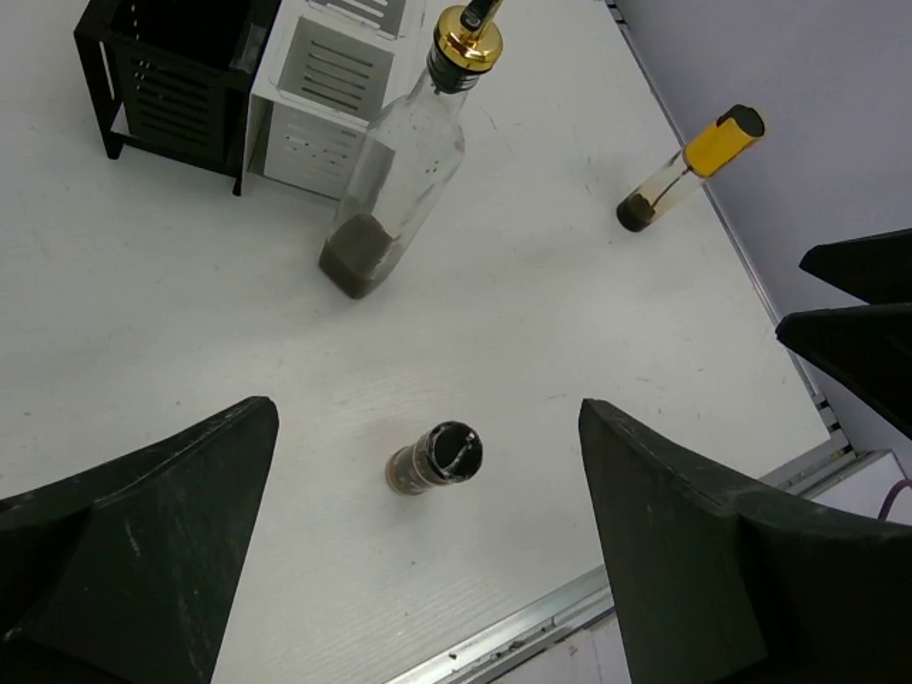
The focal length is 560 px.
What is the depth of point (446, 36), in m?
0.273
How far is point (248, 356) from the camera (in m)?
0.450
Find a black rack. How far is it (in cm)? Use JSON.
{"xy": [175, 63], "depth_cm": 36.8}
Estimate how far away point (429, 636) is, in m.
0.428
